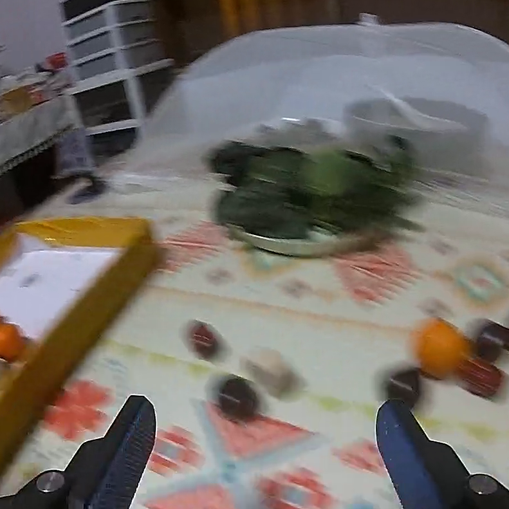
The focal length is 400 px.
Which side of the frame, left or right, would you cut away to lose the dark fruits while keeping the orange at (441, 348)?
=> left
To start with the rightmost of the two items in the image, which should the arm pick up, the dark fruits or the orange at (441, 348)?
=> the orange
